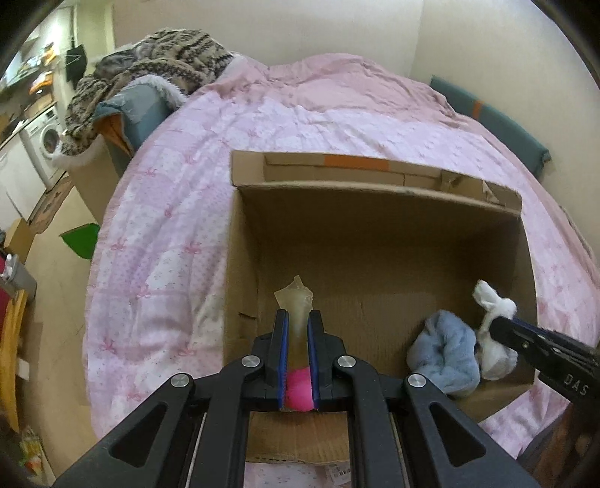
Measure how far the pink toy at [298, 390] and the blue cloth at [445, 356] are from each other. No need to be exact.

As the crow flies, the pink toy at [298, 390] to the blue cloth at [445, 356] is 14 cm.

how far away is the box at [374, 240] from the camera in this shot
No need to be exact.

From where the picture was taken, the box at [374, 240] is about 23 cm away.

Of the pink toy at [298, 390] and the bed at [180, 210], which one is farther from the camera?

In this photo, of the bed at [180, 210] and the pink toy at [298, 390], the more distant one is the bed.

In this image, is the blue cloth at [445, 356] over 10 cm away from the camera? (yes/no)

Yes.

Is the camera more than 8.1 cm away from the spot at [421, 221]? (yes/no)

Yes.

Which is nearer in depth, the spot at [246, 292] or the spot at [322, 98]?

Weighing the spot at [246, 292] against the spot at [322, 98] for camera distance, the nearer is the spot at [246, 292].

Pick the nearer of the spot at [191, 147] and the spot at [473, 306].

Checking the spot at [191, 147] against the spot at [473, 306], the one with less depth is the spot at [473, 306].

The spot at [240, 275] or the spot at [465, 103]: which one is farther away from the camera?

Depth comparison of the spot at [240, 275] and the spot at [465, 103]: the farther is the spot at [465, 103].

